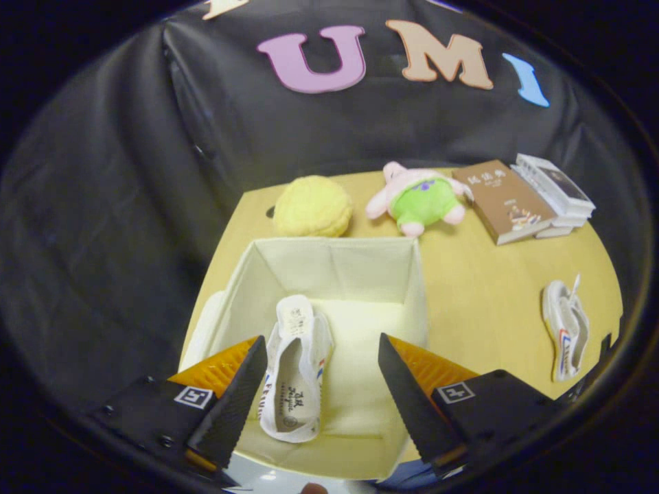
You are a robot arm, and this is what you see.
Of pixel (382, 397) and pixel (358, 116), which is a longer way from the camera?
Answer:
pixel (358, 116)
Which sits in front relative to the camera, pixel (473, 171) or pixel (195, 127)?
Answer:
pixel (473, 171)
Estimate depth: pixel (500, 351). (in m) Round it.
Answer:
0.25 m
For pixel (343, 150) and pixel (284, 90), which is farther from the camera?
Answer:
pixel (343, 150)
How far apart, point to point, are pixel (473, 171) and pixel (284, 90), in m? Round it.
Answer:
0.63 m
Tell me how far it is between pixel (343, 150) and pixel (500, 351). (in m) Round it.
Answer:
0.79 m
